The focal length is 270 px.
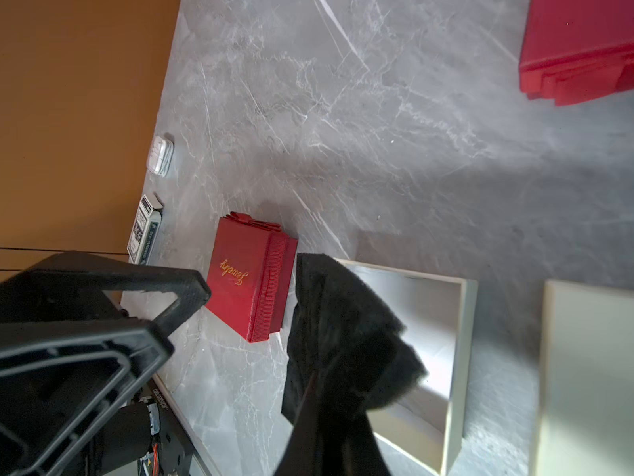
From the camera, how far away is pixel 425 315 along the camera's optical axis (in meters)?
0.163

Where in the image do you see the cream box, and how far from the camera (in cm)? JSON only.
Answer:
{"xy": [459, 350], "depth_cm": 13.1}

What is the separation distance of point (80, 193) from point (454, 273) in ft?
2.142

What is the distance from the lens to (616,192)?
0.366ft

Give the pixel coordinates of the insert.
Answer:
[338,329]

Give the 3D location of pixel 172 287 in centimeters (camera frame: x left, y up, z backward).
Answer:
(6.6, -2.1, -12.7)

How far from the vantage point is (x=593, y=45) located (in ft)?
0.313

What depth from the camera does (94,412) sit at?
0.103 metres

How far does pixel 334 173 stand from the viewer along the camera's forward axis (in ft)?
0.736

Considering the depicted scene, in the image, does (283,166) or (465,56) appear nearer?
(465,56)

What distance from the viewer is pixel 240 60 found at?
347mm

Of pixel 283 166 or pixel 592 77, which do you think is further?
pixel 283 166

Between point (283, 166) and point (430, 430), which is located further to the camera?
point (283, 166)

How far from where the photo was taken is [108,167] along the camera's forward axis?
0.546m

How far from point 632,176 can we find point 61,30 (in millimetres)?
737

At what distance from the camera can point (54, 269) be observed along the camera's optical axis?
128 millimetres

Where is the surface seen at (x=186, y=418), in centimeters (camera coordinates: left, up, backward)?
(16.0, -20.7, -34.2)

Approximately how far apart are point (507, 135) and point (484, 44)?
2.30 inches

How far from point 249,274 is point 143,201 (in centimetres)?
36.5
